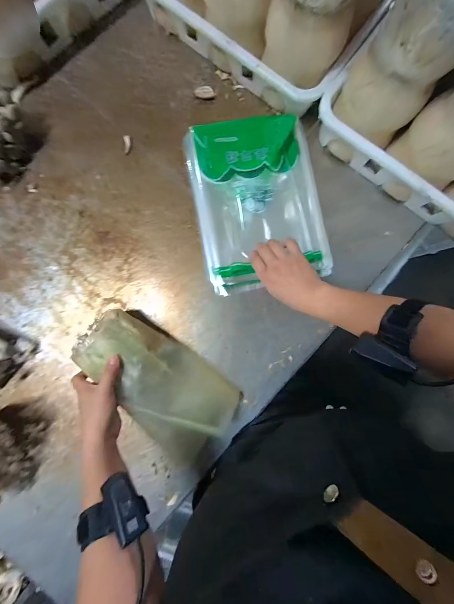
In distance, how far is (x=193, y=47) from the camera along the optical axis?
540 millimetres

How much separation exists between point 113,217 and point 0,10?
0.42 metres

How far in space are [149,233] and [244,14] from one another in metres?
0.40

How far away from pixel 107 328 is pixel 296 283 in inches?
12.55

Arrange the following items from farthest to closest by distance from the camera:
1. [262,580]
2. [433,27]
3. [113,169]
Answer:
1. [113,169]
2. [433,27]
3. [262,580]

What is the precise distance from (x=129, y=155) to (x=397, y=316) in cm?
57.5

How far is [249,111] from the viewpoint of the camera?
0.56 meters

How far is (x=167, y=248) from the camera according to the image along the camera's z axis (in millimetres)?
534

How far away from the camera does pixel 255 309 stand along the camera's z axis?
52.3 cm

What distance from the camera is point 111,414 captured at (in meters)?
0.39

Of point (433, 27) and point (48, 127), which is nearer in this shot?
point (433, 27)

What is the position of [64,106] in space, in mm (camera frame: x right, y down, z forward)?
(-343, -413, 546)

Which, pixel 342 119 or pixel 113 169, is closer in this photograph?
pixel 342 119

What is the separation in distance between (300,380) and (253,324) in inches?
5.86

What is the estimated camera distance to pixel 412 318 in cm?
31.2

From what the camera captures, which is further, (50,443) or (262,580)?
(50,443)

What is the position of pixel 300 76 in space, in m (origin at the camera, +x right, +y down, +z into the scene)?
(0.133, -0.411, 0.470)

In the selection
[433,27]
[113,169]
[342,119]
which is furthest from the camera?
[113,169]

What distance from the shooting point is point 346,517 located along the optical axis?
19.1 centimetres

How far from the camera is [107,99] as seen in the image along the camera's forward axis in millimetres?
544

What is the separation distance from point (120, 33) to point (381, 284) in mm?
1022

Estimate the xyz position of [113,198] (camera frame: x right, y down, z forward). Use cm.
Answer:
(-23.2, -21.2, 52.8)

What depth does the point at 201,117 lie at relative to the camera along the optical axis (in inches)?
21.73
